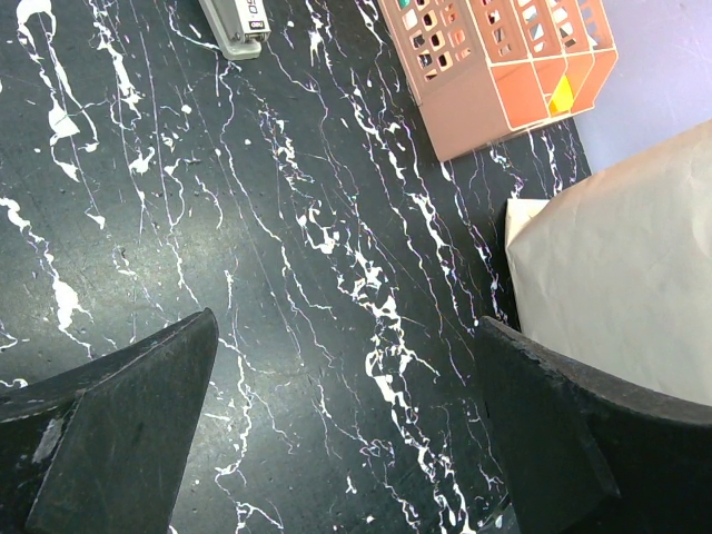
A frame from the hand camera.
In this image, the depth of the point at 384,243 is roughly 15.8 inches.
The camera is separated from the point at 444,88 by 16.9 inches.
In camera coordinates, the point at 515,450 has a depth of 4.3 inches.
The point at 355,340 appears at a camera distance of 14.4 inches.
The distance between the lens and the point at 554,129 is 24.8 inches.
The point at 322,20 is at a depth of 15.7 inches.
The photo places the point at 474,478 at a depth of 16.8 inches.
